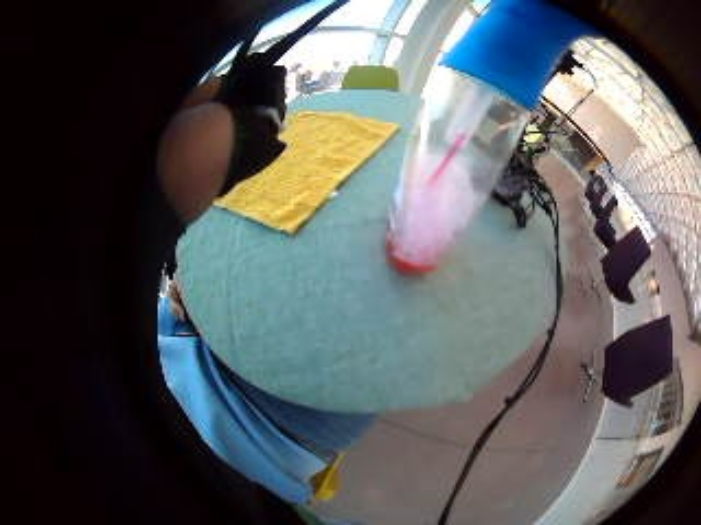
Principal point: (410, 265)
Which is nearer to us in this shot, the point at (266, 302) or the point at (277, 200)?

Pretty sure it's the point at (266, 302).

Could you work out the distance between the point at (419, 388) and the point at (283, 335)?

The distance is about 11.9 cm.

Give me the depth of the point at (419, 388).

It's about 12.7 cm away.

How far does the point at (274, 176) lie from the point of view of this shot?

16.4 cm or so.

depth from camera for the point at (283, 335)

Depth: 11.2 cm.

